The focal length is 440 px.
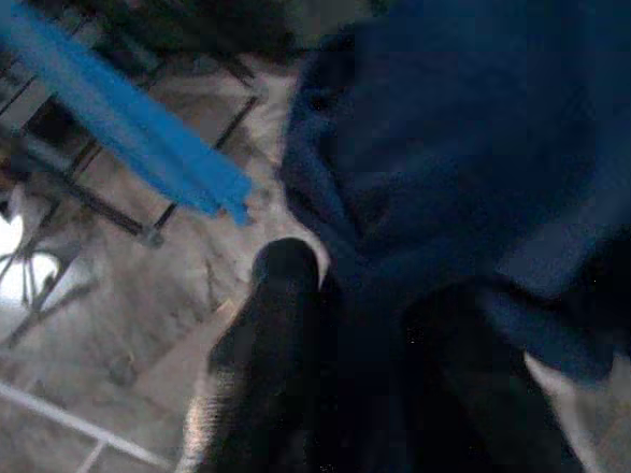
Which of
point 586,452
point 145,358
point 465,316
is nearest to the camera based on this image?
point 465,316

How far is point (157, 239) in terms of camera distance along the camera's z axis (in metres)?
1.192

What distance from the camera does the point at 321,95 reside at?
3.34 inches

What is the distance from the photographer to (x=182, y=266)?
114.2cm

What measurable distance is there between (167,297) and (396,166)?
3.687ft

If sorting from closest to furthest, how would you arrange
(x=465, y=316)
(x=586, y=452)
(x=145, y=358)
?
1. (x=465, y=316)
2. (x=586, y=452)
3. (x=145, y=358)

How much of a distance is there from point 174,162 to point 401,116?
2.593ft

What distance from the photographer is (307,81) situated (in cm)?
8.6

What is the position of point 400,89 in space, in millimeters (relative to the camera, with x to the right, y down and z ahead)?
(15, -25, 75)

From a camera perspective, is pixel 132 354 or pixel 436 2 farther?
pixel 132 354

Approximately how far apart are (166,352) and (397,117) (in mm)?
1057

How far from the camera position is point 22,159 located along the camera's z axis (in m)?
1.048

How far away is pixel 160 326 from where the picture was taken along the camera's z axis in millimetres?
1070

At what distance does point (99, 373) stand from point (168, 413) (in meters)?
0.256

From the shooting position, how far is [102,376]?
1073 millimetres

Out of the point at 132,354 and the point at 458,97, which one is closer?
the point at 458,97

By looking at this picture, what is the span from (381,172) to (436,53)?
24 millimetres

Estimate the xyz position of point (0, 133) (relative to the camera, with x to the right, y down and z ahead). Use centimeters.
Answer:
(-73.1, -23.8, 102.0)

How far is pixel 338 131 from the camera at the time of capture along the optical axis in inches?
3.14

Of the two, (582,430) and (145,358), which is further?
(145,358)

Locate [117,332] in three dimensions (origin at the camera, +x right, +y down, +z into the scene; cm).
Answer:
(-51.0, 24.9, 112.6)

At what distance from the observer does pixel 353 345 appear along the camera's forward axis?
0.224 feet
